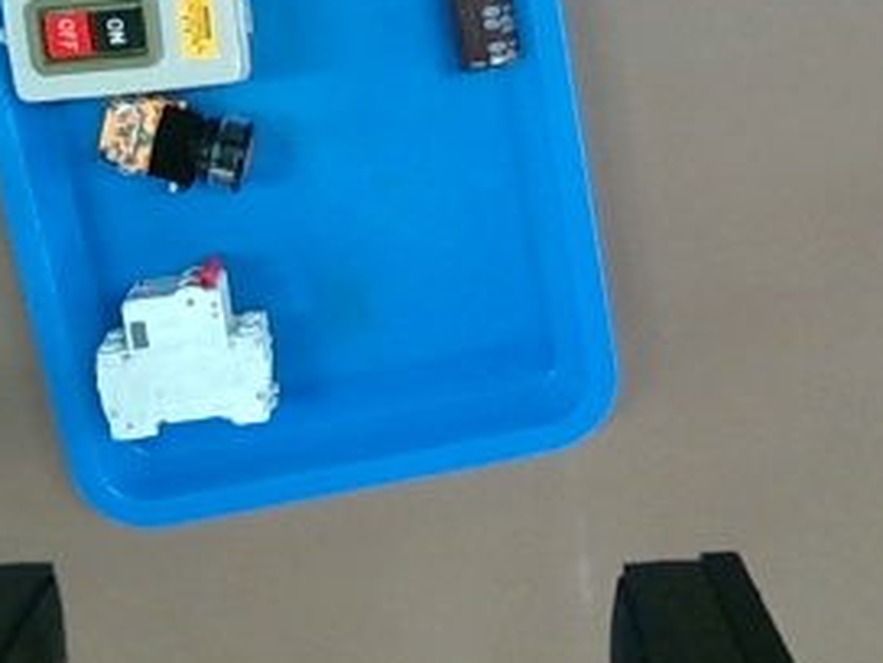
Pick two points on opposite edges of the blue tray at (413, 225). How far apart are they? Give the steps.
Actual size: about 26.2 cm
Opposite edges: (1, 189), (569, 81)
Size in pixels = sqrt((569 - 1)^2 + (189 - 81)^2) = 578 px
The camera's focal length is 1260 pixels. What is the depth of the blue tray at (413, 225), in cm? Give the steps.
Depth = focal length * actual size / size in pixels = 1260 * 26.2 / 578 = 57.1 cm
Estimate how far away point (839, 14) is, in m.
0.608
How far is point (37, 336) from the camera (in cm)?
58.1
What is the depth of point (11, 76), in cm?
56.0
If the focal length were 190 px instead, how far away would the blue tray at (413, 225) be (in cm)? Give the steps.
Depth = focal length * actual size / size in pixels = 190 * 26.2 / 578 = 8.6 cm
